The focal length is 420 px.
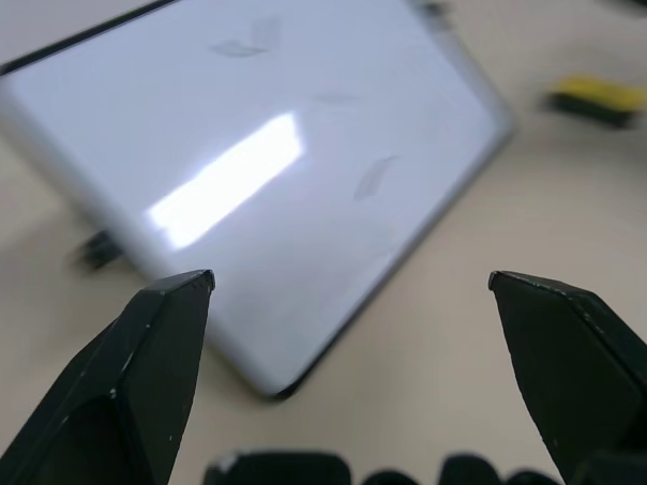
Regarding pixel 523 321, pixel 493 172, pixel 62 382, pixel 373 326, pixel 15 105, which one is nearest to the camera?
pixel 62 382

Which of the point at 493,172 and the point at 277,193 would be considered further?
the point at 493,172

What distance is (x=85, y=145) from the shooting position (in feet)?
0.586

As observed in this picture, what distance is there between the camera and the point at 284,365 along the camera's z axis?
7.58 inches

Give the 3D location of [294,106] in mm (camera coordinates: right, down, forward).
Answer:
(-16, -74, 231)

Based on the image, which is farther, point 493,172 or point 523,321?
point 493,172

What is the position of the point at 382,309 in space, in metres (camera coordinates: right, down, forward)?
(0.032, 0.036, 0.226)

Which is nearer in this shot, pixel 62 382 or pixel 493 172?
pixel 62 382

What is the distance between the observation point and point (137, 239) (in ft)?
0.586

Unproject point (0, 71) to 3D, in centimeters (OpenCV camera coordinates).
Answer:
(-13.5, -7.2, 17.3)

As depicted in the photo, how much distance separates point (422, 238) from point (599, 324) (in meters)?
0.185

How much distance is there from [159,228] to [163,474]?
0.131m

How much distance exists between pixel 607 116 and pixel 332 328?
28.7 cm

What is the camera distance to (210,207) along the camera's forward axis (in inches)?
7.71

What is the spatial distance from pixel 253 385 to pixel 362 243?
9.2cm

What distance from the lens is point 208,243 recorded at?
191mm

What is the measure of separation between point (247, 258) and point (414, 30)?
208 mm

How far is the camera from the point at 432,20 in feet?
1.006

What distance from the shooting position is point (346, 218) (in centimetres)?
22.7

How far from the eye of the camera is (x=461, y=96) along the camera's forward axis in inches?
11.65

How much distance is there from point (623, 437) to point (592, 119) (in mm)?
345

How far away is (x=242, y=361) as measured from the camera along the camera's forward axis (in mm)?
185

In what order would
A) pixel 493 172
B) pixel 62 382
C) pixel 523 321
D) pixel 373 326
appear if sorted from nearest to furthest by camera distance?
pixel 62 382 < pixel 523 321 < pixel 373 326 < pixel 493 172
